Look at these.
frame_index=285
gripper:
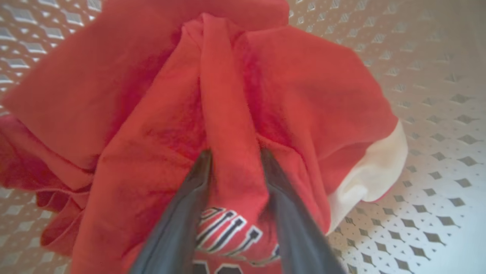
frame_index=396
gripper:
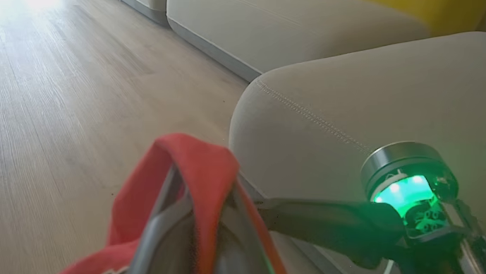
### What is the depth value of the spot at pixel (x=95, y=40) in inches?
67.4 in

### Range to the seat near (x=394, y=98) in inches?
26.0 in

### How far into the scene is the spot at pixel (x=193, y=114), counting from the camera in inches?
48.8 in

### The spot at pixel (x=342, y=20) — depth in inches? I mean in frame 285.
8.4 in

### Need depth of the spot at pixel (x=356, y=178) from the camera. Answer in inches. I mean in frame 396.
22.8 in

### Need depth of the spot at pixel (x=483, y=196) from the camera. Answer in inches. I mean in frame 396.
19.4 in

